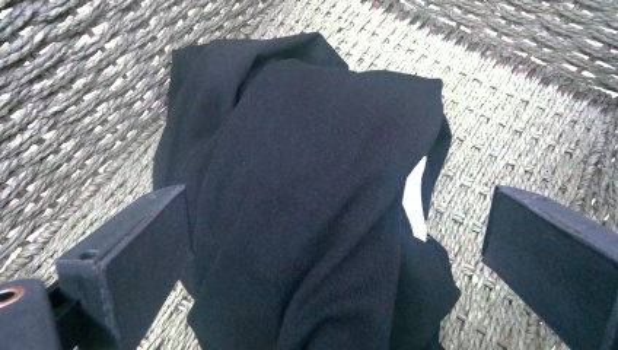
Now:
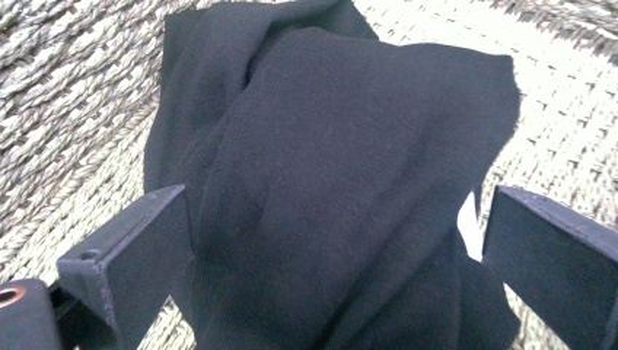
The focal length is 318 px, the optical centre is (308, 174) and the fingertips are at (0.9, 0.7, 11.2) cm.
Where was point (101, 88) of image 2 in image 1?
[119, 108]
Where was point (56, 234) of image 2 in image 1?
[77, 230]
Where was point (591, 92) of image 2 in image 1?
[525, 108]
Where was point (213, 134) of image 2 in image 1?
[209, 143]
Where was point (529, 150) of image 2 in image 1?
[475, 156]
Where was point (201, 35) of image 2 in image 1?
[202, 66]
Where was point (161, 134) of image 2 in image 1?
[167, 145]
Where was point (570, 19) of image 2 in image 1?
[508, 49]
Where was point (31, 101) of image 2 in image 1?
[67, 119]
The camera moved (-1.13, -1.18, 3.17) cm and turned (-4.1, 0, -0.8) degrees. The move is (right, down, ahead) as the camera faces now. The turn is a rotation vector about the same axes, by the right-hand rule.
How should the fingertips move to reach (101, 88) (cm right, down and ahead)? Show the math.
Same point in image 1: (119, 108)
Lens distortion: small
Corrected for the turn = (119, 108) rotated by (4.1, 0, 0.8) degrees = (117, 81)
Shift in x = 117 - 101 = 16 px
Pixels from centre = 117 - 308 = -191 px
Depth = (focal length * move right - pixels from centre * move ahead) / shift = (318 * (-1.13) - (-191) * 3.17) / 16 = (-359.34 - (-605.47)) / 16 = 246.13 / 16 = 15.4 cm
Right of the camera = (x - centre x) * depth / focal length = (101 - 308) * 15.4 / 318 = -10.0 cm
Down from the camera = (y - centre y) * depth / focal length = (88 - 174) * 15.4 / 318 = -4.2 cm
Offset = (right, down, depth) - fingertips = (-10.0, -4.2, 15.4) - (0.9, 0.7, 11.2) = (-10.9, -4.9, 4.2) cm
Would the fingertips close on that exact spot? no
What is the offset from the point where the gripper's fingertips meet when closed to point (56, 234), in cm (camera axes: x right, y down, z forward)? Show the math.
Same point in image 1: (77, 230)
Lens distortion: small
Corrected for the turn = (77, 230) rotated by (4.1, 0, 0.8) degrees = (79, 204)
Shift in y = 204 - 234 = -30 px
Pixels from centre = 204 - 174 = 30 px
Depth = (focal length * move down - pixels from centre * move ahead) / shift = (318 * (-1.18) - 30 * 3.17) / (-30) = (-375.24 - 95.1) / (-30) = -470.34 / (-30) = 15.7 cm
Right of the camera ≈ -12.6 cm
Down from the camera ≈ 3.0 cm
Offset = (right, down, depth) - fingertips = (-12.6, 3.0, 15.7) - (0.9, 0.7, 11.2) = (-13.5, 2.3, 4.5) cm
Would the fingertips close on that exact spot? no
